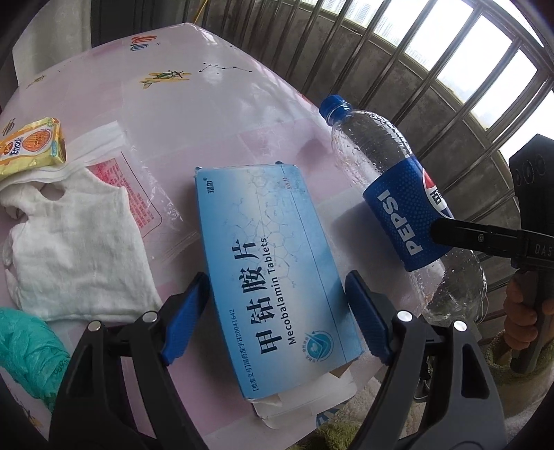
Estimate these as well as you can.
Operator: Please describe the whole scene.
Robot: Several items lie on a pale pinkish surface, including a blue box of tablets, a clear Pepsi bottle and a white cloth. Black gripper jaws show at the bottom, and another black gripper reaches in from the right. A row of metal bars runs behind the surface.
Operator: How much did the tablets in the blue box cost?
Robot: The photo can't show that.
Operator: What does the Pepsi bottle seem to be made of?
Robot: It seems to be made of clear plastic.
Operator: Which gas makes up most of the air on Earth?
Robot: Nitrogen
Operator: How far into the scene is the spot at x=112, y=268, counting from the camera, in m?
Robot: 0.094 m.
Operator: Does the camera see the spot at x=314, y=179 from a shorter distance than the blue tablet box at x=267, y=273? Reply YES or NO.
Robot: NO.
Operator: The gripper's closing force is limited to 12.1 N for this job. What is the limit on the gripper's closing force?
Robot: The closing force is limited to 12.1 N.
